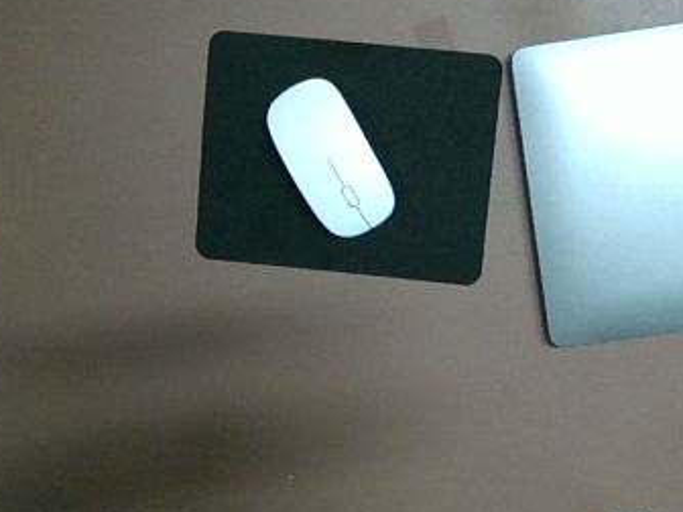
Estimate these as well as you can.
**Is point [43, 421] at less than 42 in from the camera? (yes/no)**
yes

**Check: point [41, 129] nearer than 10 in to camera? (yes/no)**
no

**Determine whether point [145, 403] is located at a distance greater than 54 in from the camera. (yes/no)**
no

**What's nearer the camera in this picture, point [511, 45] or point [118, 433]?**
The nearer one is point [511, 45].

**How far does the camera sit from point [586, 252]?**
About 20.9 in from the camera.

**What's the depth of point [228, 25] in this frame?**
That's 21.8 in.

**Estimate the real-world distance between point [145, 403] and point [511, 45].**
14.5 in or so.

